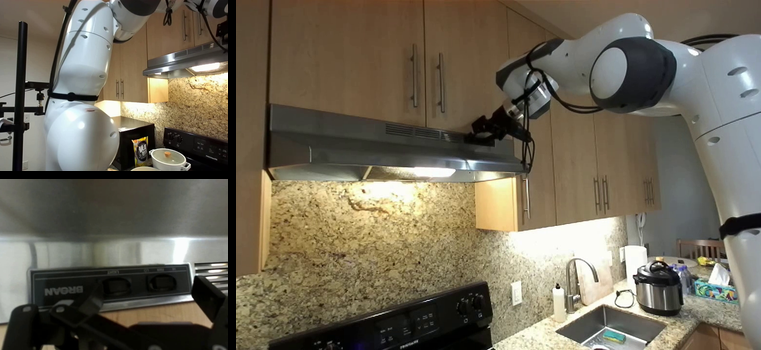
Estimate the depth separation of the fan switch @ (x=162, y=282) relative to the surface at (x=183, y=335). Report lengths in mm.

77 millimeters

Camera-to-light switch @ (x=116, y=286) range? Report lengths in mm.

153 millimeters

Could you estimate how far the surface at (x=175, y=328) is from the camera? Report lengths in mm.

94 millimeters

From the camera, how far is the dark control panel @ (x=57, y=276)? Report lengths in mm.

143 millimeters

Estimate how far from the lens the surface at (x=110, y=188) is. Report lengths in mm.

108 millimeters

